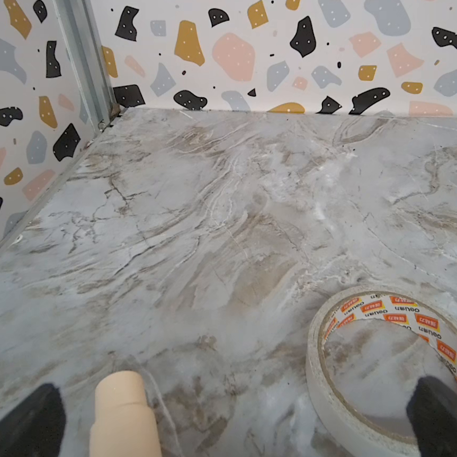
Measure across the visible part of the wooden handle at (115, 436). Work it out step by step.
Actual size ≈ 3.2 cm
Edges: (90, 437), (159, 436)
Apparent size = √((159 - 90)² + (437 - 436)²) = 69 px
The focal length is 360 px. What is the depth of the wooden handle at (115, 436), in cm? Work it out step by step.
Distance = focal length × actual size / apparent size = 360 × 3.2 / 69 = 16.7 cm
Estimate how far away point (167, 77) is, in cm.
50.8
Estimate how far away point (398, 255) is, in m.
0.275
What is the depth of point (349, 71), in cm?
46.5
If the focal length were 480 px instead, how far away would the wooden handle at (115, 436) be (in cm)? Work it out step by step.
Distance = focal length × actual size / apparent size = 480 × 3.2 / 69 = 22.3 cm
